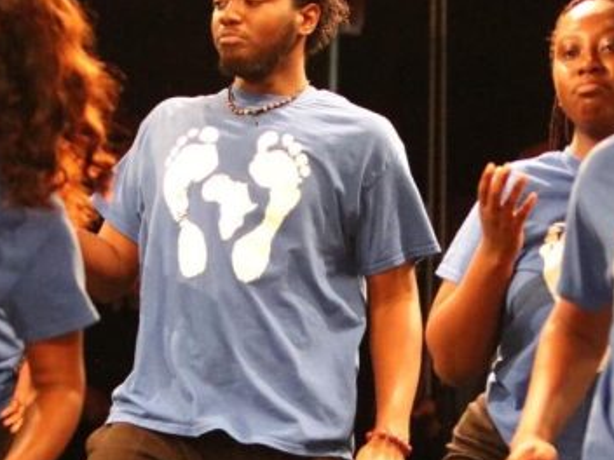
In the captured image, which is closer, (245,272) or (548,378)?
(548,378)

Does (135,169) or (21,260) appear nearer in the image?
(21,260)

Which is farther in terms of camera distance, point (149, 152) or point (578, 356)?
point (149, 152)

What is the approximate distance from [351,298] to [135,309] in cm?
253

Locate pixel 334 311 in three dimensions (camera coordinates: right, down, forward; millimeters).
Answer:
(56, 167, 4298)

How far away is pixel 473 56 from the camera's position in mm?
6690

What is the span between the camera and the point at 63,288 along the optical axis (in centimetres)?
337

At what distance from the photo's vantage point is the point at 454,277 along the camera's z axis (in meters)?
4.09

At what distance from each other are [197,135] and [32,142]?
1031mm

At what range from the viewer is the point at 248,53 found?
440cm

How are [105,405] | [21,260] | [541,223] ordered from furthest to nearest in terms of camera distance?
[105,405]
[541,223]
[21,260]

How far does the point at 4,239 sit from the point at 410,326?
4.26 feet

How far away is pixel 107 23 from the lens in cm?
672

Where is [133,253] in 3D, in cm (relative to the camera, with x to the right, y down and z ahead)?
(-38, 5, 453)

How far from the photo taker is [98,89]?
3.60 meters

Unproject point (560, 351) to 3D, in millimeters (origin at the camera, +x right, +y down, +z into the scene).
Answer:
(410, 196, 3355)

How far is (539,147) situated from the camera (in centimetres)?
653

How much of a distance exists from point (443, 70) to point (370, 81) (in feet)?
0.81

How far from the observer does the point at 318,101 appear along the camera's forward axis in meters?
4.44

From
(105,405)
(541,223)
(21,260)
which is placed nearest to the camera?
(21,260)

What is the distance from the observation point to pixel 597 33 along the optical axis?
4.14 metres

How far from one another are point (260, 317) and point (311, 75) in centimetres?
256

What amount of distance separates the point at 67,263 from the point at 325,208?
1.01 meters
